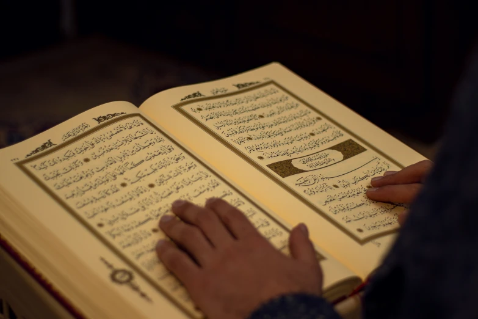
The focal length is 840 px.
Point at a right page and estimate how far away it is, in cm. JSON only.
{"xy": [294, 154], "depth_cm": 71.5}
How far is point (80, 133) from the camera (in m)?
0.68
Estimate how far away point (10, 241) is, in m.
0.61
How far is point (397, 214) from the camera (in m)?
0.68
